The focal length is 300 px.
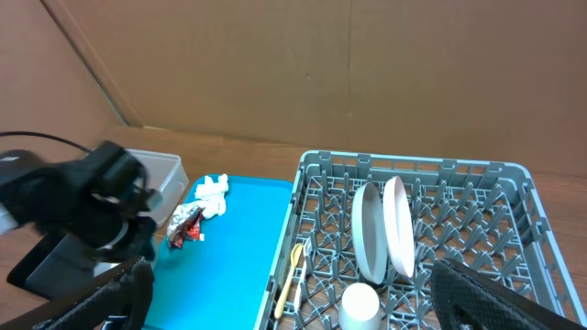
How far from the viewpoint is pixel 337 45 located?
64.9cm

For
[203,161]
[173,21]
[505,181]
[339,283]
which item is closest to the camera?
[339,283]

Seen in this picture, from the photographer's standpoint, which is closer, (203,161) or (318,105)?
(318,105)

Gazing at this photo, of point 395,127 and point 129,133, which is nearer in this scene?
point 395,127

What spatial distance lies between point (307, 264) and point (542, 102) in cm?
58.3

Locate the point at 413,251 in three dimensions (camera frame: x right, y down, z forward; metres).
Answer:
(0.231, 0.167, 0.559)

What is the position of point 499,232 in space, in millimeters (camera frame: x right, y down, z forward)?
(446, 148, 630)

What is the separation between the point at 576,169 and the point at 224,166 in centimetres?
89.3

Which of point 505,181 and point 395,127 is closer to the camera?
point 505,181

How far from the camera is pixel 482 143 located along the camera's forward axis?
715 mm

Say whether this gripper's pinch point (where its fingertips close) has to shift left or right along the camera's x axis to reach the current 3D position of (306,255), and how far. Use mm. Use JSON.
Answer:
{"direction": "right", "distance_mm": 33}

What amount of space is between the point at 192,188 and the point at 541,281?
0.808 metres

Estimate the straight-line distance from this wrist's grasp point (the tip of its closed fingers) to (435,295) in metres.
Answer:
0.046

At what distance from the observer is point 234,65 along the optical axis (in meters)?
0.777

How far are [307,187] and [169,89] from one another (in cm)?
54.7

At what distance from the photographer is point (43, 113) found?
913 millimetres

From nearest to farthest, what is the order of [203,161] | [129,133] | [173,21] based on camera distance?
[173,21]
[203,161]
[129,133]

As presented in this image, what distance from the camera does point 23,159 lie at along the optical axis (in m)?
0.334

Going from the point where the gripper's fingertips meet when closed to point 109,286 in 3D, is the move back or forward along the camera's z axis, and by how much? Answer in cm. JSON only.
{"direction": "back", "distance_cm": 2.1}

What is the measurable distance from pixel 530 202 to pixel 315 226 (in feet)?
1.438

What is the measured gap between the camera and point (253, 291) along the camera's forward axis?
0.623m

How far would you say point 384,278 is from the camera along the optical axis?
1.946ft

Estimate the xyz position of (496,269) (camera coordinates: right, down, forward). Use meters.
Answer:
(0.401, 0.206, 0.574)

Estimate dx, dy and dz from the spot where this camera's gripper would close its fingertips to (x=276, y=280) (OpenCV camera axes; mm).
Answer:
(-27, 187, 466)

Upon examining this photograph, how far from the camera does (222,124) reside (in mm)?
967

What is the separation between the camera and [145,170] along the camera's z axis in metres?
0.437

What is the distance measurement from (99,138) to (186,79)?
19.17 inches
